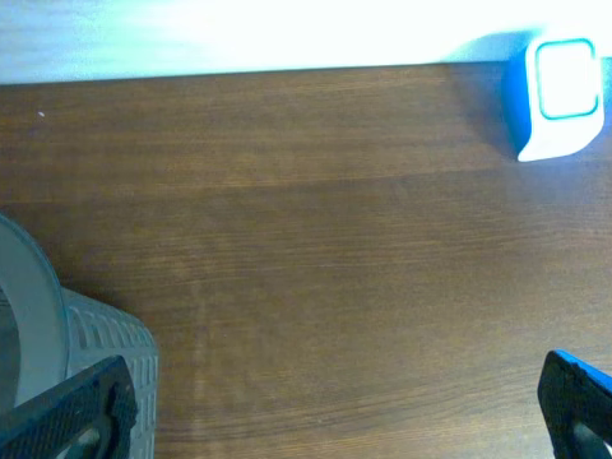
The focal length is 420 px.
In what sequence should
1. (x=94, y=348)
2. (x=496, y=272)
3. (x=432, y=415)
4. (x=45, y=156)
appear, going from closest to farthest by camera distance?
(x=94, y=348) < (x=432, y=415) < (x=496, y=272) < (x=45, y=156)

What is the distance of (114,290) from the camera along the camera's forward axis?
46.6 centimetres

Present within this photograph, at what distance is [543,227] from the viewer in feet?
1.56

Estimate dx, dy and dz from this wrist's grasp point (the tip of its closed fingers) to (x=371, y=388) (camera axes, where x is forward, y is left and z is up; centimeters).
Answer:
(34.3, -6.4, -13.6)

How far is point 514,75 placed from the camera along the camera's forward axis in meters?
0.47

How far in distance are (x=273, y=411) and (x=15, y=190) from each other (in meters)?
0.38

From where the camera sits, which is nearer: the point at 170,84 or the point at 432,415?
the point at 432,415

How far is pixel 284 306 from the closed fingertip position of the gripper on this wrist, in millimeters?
369

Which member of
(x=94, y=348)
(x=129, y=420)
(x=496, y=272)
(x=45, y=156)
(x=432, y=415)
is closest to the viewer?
(x=129, y=420)

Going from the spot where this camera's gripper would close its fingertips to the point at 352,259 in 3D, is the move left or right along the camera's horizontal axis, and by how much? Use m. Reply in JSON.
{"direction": "right", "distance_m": 0.047}

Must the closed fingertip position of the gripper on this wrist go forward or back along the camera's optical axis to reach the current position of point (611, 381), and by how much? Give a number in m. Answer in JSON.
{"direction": "back", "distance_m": 0.022}

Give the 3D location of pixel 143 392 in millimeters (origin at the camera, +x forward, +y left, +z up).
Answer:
(396, 150, -151)

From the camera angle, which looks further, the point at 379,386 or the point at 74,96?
the point at 74,96

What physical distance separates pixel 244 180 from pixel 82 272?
202mm

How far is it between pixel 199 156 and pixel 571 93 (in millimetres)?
428

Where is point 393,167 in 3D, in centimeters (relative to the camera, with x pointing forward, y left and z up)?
(49.3, -10.6, 7.5)

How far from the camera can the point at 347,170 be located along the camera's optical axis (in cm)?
49.3

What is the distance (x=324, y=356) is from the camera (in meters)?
0.45

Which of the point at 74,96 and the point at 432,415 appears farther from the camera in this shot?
the point at 74,96

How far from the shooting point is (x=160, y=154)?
1.641 ft

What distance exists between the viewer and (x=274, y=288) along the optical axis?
46.3cm

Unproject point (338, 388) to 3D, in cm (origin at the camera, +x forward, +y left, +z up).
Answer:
(43.9, -3.5, -16.9)

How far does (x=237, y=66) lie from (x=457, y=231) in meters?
0.33

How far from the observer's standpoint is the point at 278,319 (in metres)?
0.46

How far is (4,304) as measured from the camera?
1.459ft

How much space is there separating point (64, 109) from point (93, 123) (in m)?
0.04

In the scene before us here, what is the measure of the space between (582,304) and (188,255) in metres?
0.46
